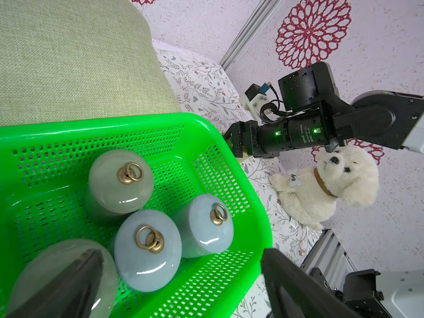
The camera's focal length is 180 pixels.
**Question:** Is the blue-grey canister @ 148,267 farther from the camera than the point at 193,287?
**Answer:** nope

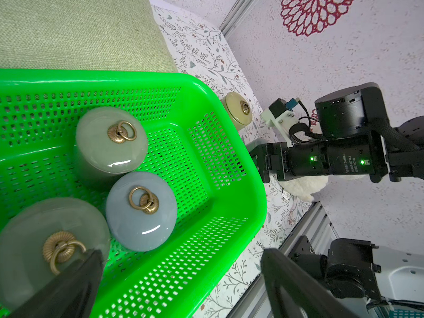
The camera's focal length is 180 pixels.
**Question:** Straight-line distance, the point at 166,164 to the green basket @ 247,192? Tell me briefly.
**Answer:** My estimate is 15.4 centimeters.

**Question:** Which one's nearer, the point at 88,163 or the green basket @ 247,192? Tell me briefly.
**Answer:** Looks like the point at 88,163.

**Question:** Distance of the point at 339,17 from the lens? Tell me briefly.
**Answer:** Somewhere near 57.3 centimeters.

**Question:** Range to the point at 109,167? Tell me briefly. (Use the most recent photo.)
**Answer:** Depth: 17.3 centimeters.

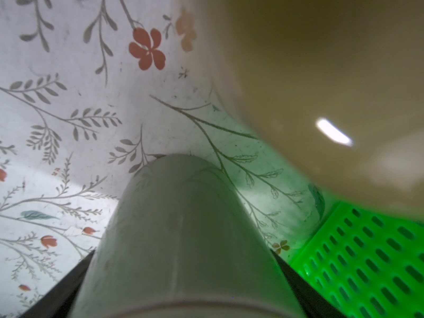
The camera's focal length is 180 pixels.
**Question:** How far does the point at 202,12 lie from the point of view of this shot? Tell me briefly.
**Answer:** The camera is 8.3 centimeters from the point at 202,12.

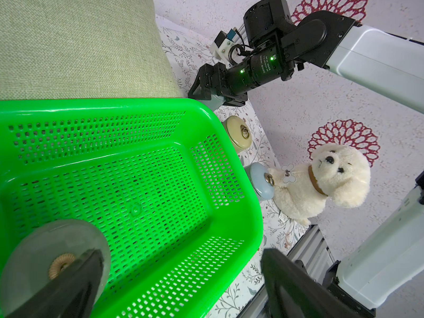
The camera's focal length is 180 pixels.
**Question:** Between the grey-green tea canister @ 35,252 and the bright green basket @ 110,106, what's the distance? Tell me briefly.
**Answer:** About 16.0 centimeters.

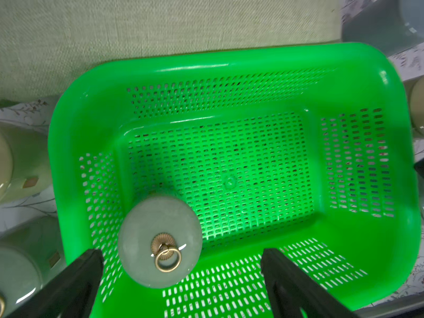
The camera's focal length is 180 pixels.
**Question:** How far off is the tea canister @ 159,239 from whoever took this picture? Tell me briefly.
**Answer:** Estimated at 15.3 centimeters.

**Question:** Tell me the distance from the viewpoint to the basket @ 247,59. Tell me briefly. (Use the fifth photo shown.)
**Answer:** Depth: 18.0 centimeters.

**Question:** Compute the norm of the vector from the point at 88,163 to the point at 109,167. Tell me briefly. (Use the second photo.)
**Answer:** About 2.0 centimeters.

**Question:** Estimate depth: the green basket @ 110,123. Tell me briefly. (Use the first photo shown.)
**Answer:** Roughly 21.7 centimeters.

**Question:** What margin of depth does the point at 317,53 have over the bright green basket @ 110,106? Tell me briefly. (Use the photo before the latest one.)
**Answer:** By about 6.6 centimeters.

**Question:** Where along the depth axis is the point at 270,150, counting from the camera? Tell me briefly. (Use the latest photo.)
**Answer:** About 29.3 centimeters.

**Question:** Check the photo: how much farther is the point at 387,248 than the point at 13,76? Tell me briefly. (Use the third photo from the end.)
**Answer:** About 2.7 centimeters.

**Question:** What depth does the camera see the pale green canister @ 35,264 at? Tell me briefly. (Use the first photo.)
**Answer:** Estimated at 12.6 centimeters.

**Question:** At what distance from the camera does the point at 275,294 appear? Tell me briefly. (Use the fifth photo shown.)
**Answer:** 8.9 centimeters.

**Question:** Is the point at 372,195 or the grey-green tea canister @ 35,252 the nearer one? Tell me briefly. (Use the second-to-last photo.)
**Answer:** Going with the grey-green tea canister @ 35,252.

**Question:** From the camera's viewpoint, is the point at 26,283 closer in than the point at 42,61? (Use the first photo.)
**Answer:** yep

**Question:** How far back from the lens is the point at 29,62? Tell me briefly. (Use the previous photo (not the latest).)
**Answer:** The point at 29,62 sits about 15.0 centimeters away.

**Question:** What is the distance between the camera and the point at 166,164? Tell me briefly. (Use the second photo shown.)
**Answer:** Roughly 32.1 centimeters from the viewpoint.

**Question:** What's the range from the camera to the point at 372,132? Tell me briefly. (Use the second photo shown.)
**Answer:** I'd say 27.2 centimeters.

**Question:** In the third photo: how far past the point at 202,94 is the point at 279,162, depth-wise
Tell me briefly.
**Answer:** About 2.3 centimeters.

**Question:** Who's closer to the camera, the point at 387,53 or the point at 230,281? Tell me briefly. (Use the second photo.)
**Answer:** I'd say the point at 230,281.

